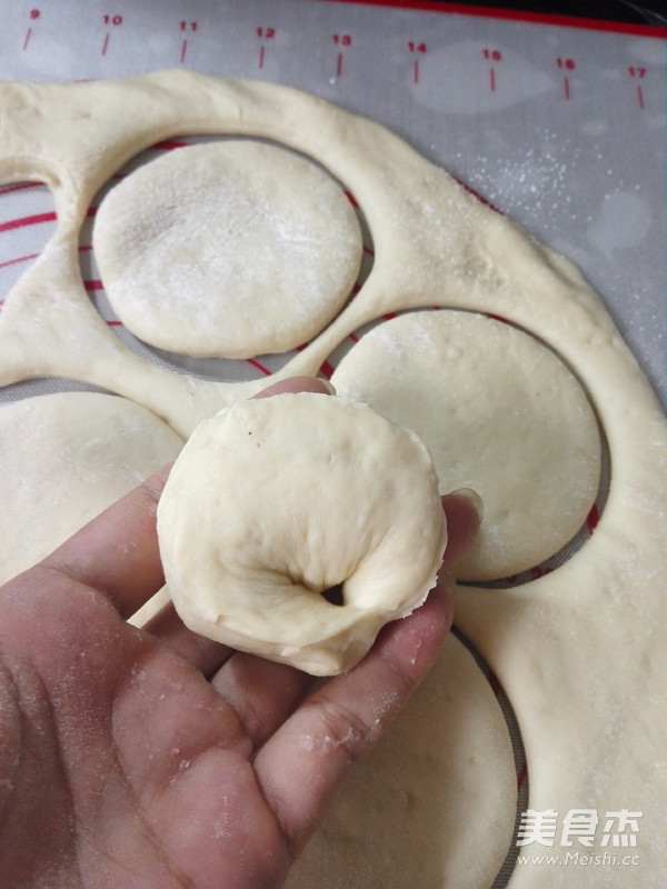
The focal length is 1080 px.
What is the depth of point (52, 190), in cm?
35.4
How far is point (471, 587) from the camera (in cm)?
30.8
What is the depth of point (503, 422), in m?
0.323
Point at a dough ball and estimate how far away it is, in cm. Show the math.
Pixel: (300, 528)
Edges: (162, 552), (438, 503)
Span in the image = sqrt((438 - 162)^2 + (552 - 503)^2) = 280 px
Real span: about 6.5 cm
Distance from the camera = focal length * real span / span in the image = 1080 * 6.5 / 280 = 25.1 cm
